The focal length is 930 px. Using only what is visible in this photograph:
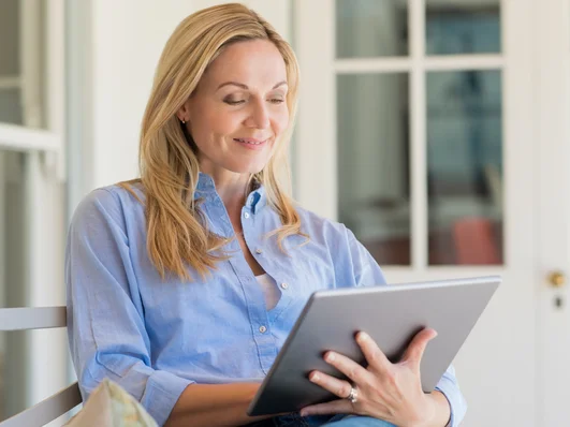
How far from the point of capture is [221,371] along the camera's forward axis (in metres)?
1.57

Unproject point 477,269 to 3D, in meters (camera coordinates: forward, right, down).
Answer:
(3.39, 0.70, 0.21)

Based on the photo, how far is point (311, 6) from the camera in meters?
3.47

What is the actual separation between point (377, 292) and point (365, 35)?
7.81 ft

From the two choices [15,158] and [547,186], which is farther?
[547,186]

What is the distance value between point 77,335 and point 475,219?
219 cm

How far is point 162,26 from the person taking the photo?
3.28 meters

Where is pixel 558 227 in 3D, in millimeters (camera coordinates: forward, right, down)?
(3309, 972, 51)

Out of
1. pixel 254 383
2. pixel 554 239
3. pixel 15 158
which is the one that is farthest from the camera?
pixel 554 239

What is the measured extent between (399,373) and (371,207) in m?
2.12

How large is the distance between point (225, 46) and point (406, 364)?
27.2 inches

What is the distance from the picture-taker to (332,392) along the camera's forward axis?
4.41ft

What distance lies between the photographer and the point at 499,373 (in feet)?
10.9

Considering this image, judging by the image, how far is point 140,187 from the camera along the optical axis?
1.70m

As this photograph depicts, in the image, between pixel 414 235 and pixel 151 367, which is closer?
pixel 151 367

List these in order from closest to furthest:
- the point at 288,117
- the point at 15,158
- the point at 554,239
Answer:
the point at 288,117 < the point at 15,158 < the point at 554,239

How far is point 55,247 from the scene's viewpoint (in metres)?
2.70

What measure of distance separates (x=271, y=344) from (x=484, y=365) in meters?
1.89

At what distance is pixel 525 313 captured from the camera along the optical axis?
3.32 metres

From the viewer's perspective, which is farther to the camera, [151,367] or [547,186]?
[547,186]

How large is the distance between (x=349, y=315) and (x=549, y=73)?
2.35 meters

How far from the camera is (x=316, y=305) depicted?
1.17m

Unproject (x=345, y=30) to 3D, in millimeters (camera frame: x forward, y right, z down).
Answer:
(3490, 226, -688)
